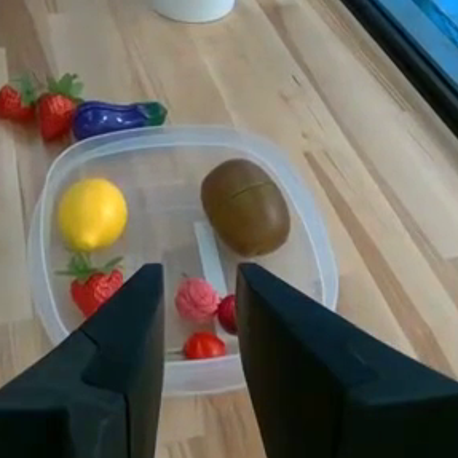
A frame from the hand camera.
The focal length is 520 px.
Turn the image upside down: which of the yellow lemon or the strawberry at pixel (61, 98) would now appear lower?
The strawberry.
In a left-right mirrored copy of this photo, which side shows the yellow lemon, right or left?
Right.
